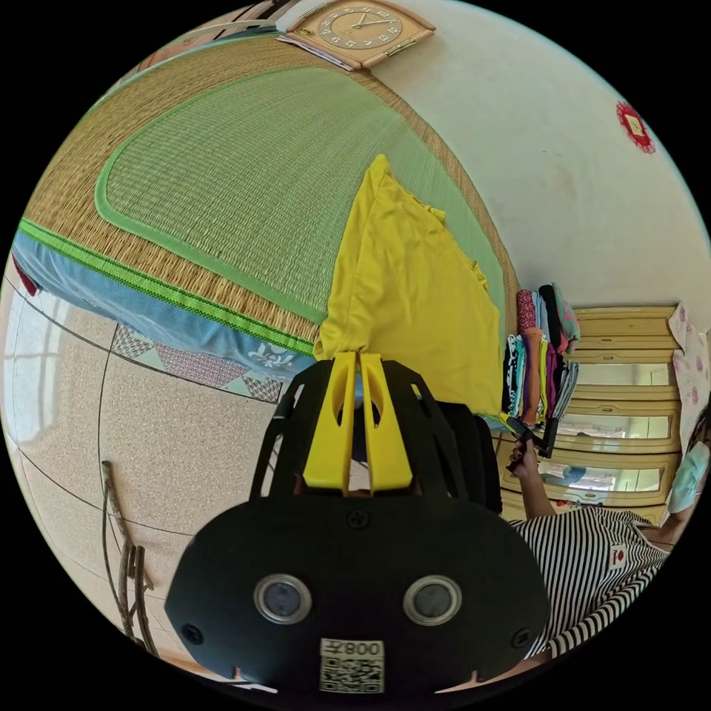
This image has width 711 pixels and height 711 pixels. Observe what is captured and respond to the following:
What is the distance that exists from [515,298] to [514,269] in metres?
0.25

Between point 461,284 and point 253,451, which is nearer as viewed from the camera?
point 461,284

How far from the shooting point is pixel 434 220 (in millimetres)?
407

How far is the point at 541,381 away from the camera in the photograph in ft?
2.37

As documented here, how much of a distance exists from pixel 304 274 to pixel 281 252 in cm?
3.8

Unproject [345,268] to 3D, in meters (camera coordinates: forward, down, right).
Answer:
(0.260, -0.123, -0.019)

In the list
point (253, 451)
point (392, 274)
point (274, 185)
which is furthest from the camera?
point (253, 451)

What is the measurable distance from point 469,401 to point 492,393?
22.0 cm

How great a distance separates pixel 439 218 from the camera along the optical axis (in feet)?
1.35

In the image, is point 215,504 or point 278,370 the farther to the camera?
point 215,504

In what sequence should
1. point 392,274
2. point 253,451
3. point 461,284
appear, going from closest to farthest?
1. point 392,274
2. point 461,284
3. point 253,451

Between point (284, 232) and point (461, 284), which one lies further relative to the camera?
point (461, 284)

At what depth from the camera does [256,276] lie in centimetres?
19.5

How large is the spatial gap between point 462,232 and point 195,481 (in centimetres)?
130.3

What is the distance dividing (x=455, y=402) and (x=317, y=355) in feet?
1.16

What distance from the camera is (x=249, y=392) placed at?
720mm

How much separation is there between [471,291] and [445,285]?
16.1cm

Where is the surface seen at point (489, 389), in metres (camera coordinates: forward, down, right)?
(0.596, 0.089, 0.421)

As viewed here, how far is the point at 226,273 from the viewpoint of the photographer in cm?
17.3

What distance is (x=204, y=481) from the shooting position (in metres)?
0.59

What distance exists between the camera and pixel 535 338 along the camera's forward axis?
76.8cm

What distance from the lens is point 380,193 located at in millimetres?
293

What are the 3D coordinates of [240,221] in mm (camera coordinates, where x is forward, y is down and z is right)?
(177, -156, -133)
